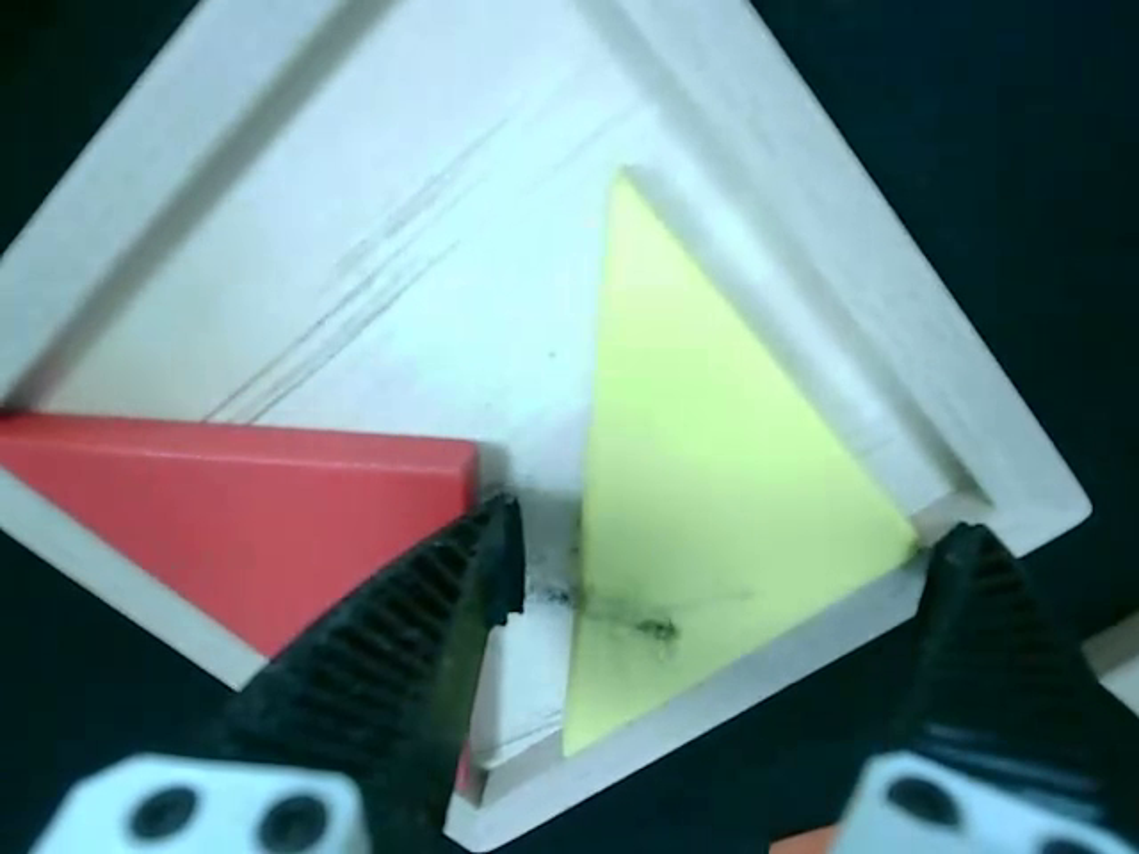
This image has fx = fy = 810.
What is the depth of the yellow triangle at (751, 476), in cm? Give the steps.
Actual size ≈ 4.7 cm
Endpoints: (586, 464), (877, 486)
Size in the image = √((877 − 586)² + (486 − 464)²) = 292 px
Depth = focal length × actual size / size in the image = 810 × 4.7 / 292 = 13.0 cm
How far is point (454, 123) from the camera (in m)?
0.107
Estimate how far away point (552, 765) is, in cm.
16.2
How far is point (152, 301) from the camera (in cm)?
11.9
